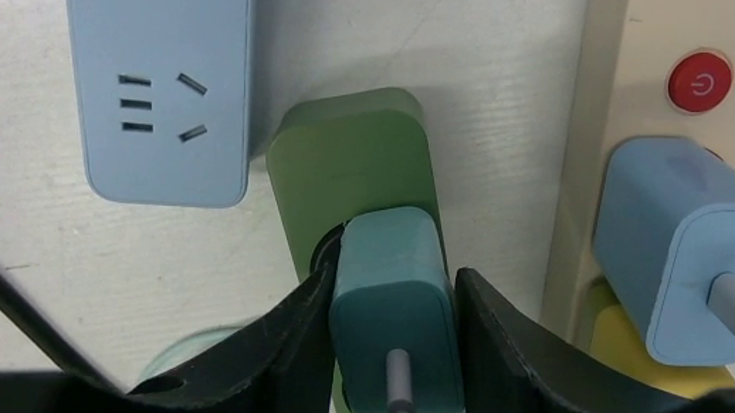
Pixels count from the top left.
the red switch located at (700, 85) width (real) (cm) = 1.6
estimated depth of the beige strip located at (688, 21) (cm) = 13.9
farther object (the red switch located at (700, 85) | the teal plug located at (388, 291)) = red switch
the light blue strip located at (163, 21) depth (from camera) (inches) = 5.4
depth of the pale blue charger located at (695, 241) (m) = 0.117
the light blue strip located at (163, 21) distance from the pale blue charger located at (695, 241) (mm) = 134
